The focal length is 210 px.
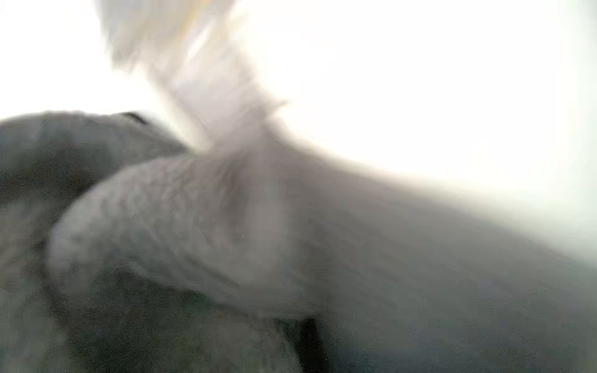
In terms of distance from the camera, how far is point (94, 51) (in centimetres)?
8.7

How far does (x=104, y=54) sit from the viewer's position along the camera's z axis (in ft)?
0.28

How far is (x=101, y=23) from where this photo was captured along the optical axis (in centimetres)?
7.6

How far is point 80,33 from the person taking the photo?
0.09 metres

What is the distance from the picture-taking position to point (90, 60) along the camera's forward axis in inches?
3.60

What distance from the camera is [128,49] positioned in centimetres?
7.5
